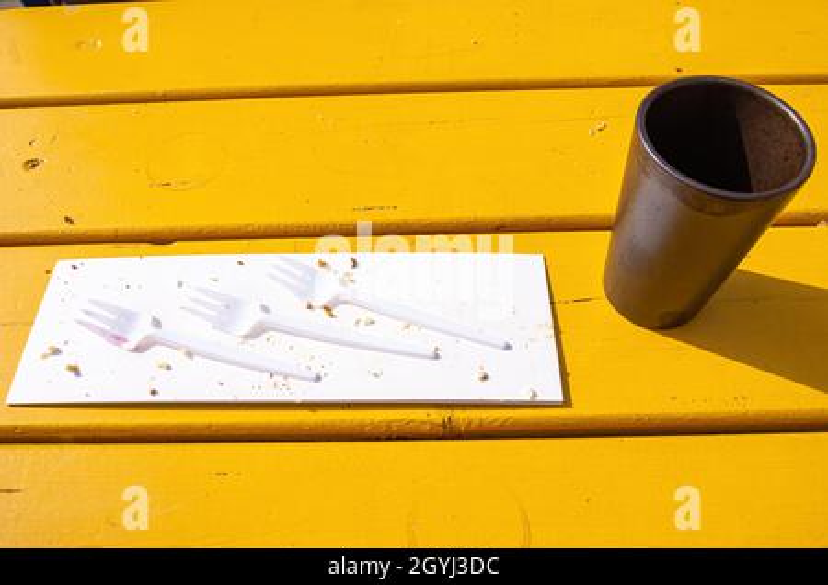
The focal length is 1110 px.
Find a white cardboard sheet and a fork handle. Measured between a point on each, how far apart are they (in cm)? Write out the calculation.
White cardboard sheet: at (339, 370), depth ≈ 53.8 cm
Fork handle: at (343, 335), depth ≈ 54.8 cm
Offset across the image ≈ 1.7 cm
Depth offset = 54.8 - 53.8 = 1.0 cm
Total distance = sqrt(offset across the image^2 + depth offset^2) = sqrt(1.7^2 + 1.0^2) = 2.0 cm
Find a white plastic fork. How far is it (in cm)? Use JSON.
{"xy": [284, 322], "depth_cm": 55.3}
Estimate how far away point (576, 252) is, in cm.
58.3
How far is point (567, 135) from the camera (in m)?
0.640
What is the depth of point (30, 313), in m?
0.569
